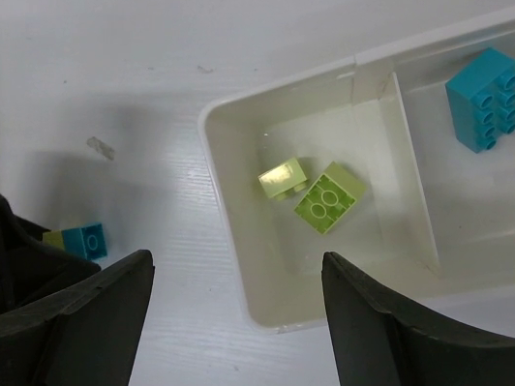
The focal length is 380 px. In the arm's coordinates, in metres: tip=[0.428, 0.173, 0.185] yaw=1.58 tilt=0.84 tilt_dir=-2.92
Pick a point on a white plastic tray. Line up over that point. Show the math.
White plastic tray: at (449, 221)
Going straight down, the gripper lands at: (290, 223)
Error right in the picture: about 0.120 m
Error up in the picture: about 0.004 m
Picture right, in the arm's axes = (cos(yaw), sin(yaw)) = (cos(1.58), sin(1.58)) = (-0.009, 1.000)
Picture up, in the arm's axes = (-sin(yaw), cos(yaw)) = (-1.000, -0.009)
Move = error right * picture right + error up * picture up = 0.120 * (-0.009, 1.000) + 0.004 * (-1.000, -0.009) = (-0.005, 0.120) m
Goal = tip + move = (0.428, 0.173) + (-0.005, 0.120) = (0.423, 0.293) m
Length of the move = sqrt((-0.005)^2 + 0.120^2) = 0.120 m
Lined up to begin with (within 0.02 m)? 0.120 >= 0.02, so no
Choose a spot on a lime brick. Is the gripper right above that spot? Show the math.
Lime brick: at (337, 190)
Going straight down, the gripper lands at: (290, 223)
Error right in the picture: about 0.037 m
Error up in the picture: about 0.028 m
Picture right, in the arm's axes = (cos(yaw), sin(yaw)) = (cos(1.58), sin(1.58)) = (-0.009, 1.000)
Picture up, in the arm's axes = (-sin(yaw), cos(yaw)) = (-1.000, -0.009)
Move = error right * picture right + error up * picture up = 0.037 * (-0.009, 1.000) + 0.028 * (-1.000, -0.009) = (-0.028, 0.037) m
Goal = tip + move = (0.428, 0.173) + (-0.028, 0.037) = (0.400, 0.210) m
Length of the move = sqrt((-0.028)^2 + 0.037^2) = 0.046 m
Lined up (within 0.02 m)? 0.046 >= 0.02, so no
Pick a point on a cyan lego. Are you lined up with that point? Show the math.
Cyan lego: at (481, 92)
Going straight down, the gripper lands at: (290, 223)
Error right in the picture: about 0.118 m
Error up in the picture: about 0.084 m
Picture right, in the arm's axes = (cos(yaw), sin(yaw)) = (cos(1.58), sin(1.58)) = (-0.009, 1.000)
Picture up, in the arm's axes = (-sin(yaw), cos(yaw)) = (-1.000, -0.009)
Move = error right * picture right + error up * picture up = 0.118 * (-0.009, 1.000) + 0.084 * (-1.000, -0.009) = (-0.085, 0.117) m
Goal = tip + move = (0.428, 0.173) + (-0.085, 0.117) = (0.343, 0.290) m
Length of the move = sqrt((-0.085)^2 + 0.117^2) = 0.145 m
Lined up (within 0.02 m)? 0.145 >= 0.02, so no
